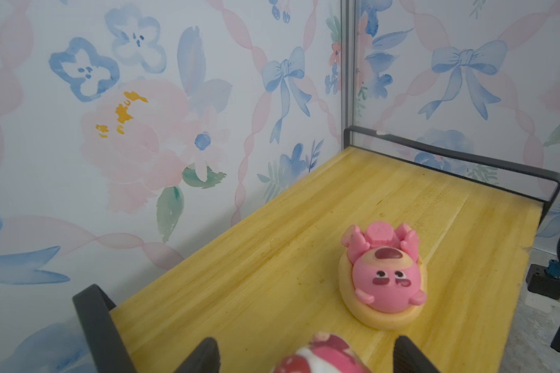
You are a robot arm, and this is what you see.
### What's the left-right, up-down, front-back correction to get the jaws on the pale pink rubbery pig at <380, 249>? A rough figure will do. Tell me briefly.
It's 4 centimetres right, 0 centimetres up and 5 centimetres forward.

